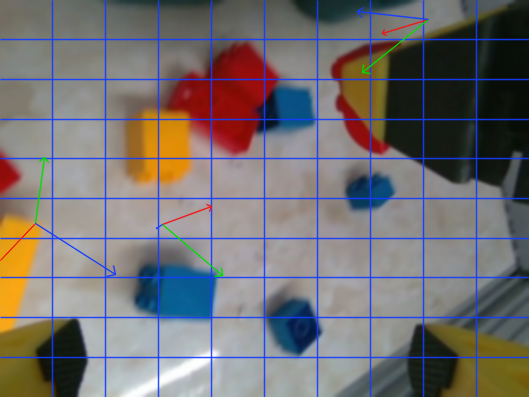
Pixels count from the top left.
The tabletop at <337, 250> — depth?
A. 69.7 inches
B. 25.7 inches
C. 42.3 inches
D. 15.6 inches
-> D. 15.6 inches
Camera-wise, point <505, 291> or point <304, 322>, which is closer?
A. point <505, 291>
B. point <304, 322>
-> B. point <304, 322>
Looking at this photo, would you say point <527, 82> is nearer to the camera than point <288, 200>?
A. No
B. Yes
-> B. Yes
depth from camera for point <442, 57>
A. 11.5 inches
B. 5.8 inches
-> B. 5.8 inches
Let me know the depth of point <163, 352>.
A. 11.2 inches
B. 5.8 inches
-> A. 11.2 inches
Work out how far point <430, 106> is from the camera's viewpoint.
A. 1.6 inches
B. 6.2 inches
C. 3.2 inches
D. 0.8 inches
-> B. 6.2 inches
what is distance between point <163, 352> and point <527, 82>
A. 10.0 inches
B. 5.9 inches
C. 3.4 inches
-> A. 10.0 inches
